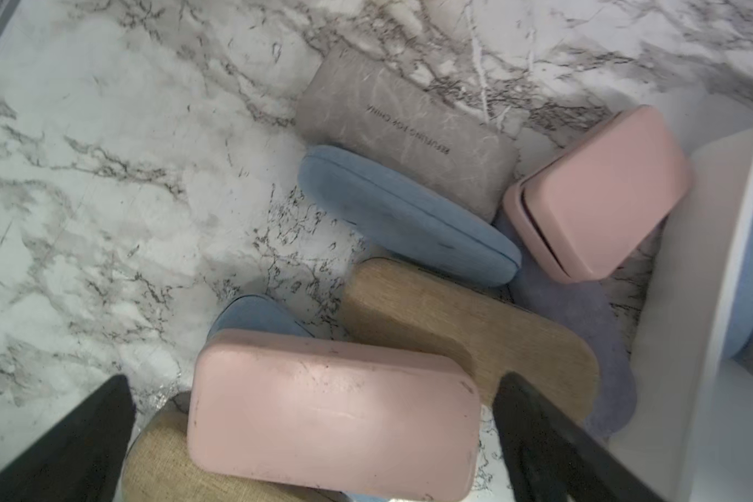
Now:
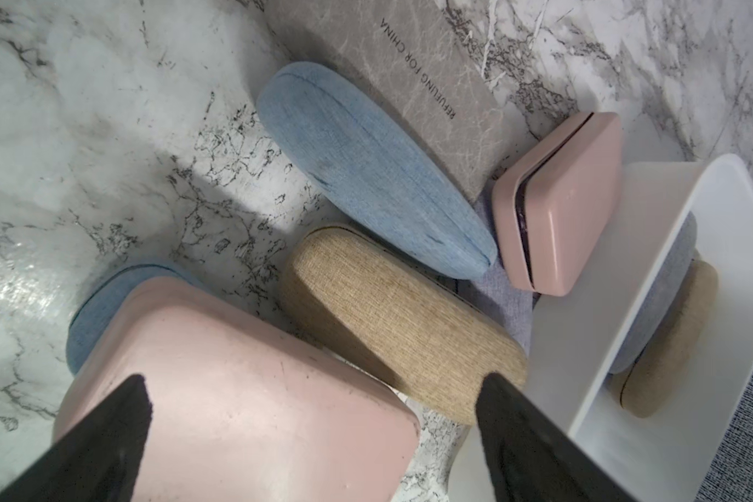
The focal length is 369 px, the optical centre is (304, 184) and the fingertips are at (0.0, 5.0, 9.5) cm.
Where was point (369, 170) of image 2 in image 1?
[370, 202]
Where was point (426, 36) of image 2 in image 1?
[405, 105]
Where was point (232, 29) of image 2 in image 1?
[279, 143]
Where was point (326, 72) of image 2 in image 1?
[327, 147]
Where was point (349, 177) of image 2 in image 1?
[364, 213]
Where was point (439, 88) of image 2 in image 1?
[428, 135]
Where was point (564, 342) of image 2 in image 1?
[668, 337]
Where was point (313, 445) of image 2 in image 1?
[357, 414]
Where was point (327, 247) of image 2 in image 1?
[367, 272]
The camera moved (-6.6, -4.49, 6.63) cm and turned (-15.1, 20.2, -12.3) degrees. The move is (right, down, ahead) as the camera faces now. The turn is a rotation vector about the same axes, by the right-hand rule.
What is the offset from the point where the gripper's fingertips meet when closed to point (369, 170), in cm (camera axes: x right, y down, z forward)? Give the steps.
In image 1: (370, 202)
Lens distortion: small
With the camera's turn undone = (370, 202) rotated by (15.1, -20.2, 12.3) degrees = (244, 103)
Disparity in x = 244 - 369 = -125 px
Pixels from centre = 244 - 304 = -60 px
Depth = (focal length · move right - pixels from centre · move ahead) / disparity = (369 · (-6.6) - (-60) · 6.63) / (-125) = (-2435.4 - (-397.8)) / (-125) = -2037.6 / (-125) = 16.3 cm
Right of the camera = (x - centre x) · depth / focal length = (369 - 304) · 16.3 / 369 = 2.9 cm
Down from the camera = (y - centre y) · depth / focal length = (170 - 184) · 16.3 / 369 = -0.6 cm
Offset = (right, down, depth) - fingertips = (2.9, -0.6, 16.3) - (0.0, 5.0, 9.5) = (2.9, -5.6, 6.8) cm
Between the fingers? no
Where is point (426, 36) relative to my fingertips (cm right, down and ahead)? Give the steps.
In image 1: (405, 105)
Lens distortion: small
With the camera's turn undone = (405, 105) rotated by (15.1, -20.2, 12.3) degrees = (302, 12)
Disparity in x = 302 - 426 = -124 px
Pixels from centre = 302 - 304 = -2 px
Depth = (focal length · move right - pixels from centre · move ahead) / disparity = (369 · (-6.6) - (-2) · 6.63) / (-124) = (-2435.4 - (-13.26)) / (-124) = -2422.14 / (-124) = 19.5 cm
Right of the camera ≈ 6.5 cm
Down from the camera ≈ -7.3 cm
Offset = (right, down, depth) - fingertips = (6.5, -7.3, 19.5) - (0.0, 5.0, 9.5) = (6.5, -12.3, 10.0) cm
Between the fingers? no
